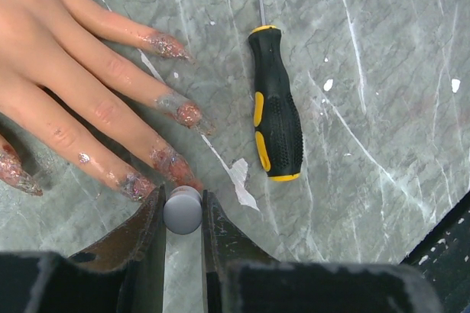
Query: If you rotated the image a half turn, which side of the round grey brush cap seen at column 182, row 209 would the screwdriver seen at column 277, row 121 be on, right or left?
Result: Left
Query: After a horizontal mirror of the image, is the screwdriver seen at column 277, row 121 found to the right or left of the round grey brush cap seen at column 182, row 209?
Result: Left
